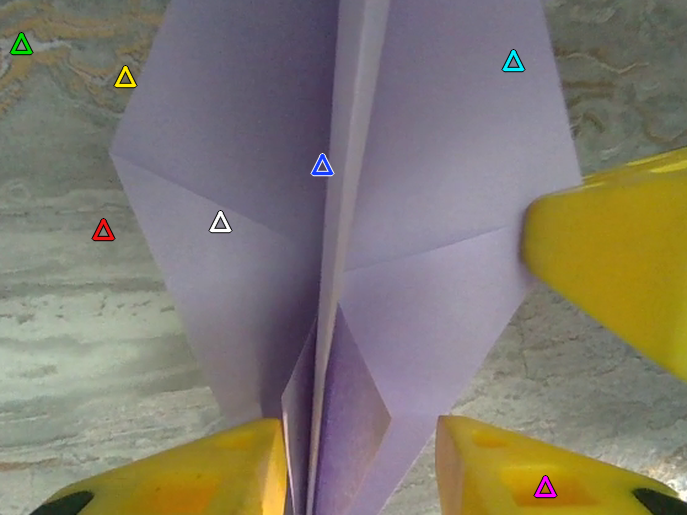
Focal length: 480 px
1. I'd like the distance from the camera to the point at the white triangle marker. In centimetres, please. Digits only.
9.6
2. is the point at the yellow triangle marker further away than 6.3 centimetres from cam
yes
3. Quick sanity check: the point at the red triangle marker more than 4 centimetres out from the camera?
yes
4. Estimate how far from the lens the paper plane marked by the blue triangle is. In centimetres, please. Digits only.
9.7
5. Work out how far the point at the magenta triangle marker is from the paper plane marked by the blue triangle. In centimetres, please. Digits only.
6.8
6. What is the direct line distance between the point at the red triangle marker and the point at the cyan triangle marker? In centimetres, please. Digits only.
8.9
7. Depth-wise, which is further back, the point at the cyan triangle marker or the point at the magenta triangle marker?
point at the cyan triangle marker
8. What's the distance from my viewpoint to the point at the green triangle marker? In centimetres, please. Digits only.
9.0
